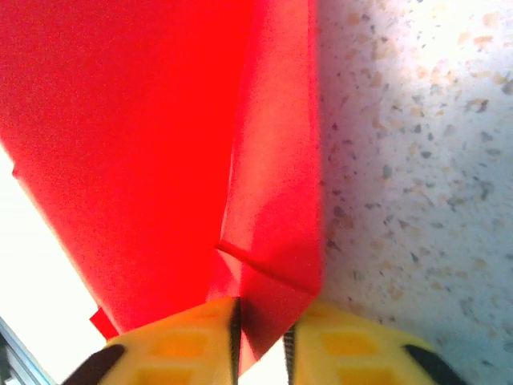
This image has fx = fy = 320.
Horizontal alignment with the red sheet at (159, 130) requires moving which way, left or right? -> left
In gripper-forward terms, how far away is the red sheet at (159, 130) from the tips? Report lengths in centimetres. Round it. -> 3
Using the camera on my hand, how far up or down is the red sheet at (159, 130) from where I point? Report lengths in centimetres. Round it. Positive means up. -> 5
